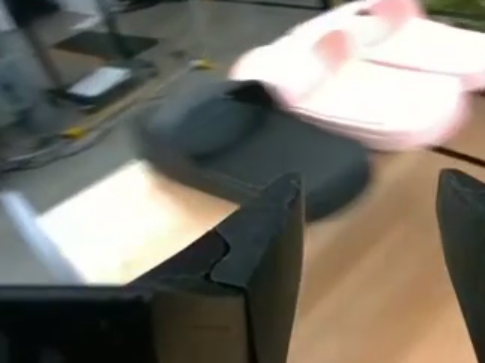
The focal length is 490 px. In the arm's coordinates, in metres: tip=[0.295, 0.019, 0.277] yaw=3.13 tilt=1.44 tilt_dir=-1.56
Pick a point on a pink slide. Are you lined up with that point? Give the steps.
Pink slide: at (383, 105)
Where the gripper would land if lowered straight down: below the image
Gap right in the image ~ 0.022 m
Gap up in the image ~ 0.237 m
Image right, in the arm's axes = (cos(yaw), sin(yaw)) = (cos(3.13), sin(3.13)) = (-1.000, 0.012)
Image up, in the arm's axes = (-sin(yaw), cos(yaw)) = (-0.012, -1.000)
Move = gap right * image right + gap up * image up = 0.022 * (-1.000, 0.012) + 0.237 * (-0.012, -1.000) = (-0.025, -0.237) m
Goal = tip + move = (0.295, 0.019) + (-0.025, -0.237) = (0.270, -0.218) m
Distance to move = sqrt((-0.025)**2 + (-0.237)**2) = 0.238 m
Lined up (within 0.02 m)? 0.238 >= 0.02, so no
